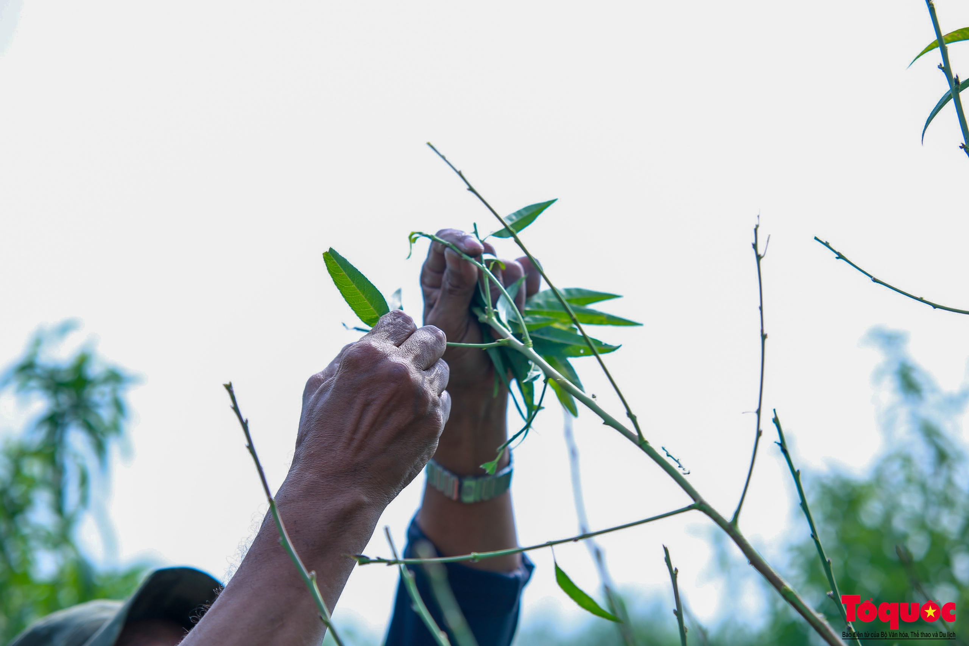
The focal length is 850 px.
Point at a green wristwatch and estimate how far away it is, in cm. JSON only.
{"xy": [468, 483], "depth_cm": 66.8}
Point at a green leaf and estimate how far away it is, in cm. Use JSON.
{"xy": [580, 315], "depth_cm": 55.4}
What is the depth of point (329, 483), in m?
0.435
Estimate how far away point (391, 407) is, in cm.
45.7
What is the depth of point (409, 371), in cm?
46.4
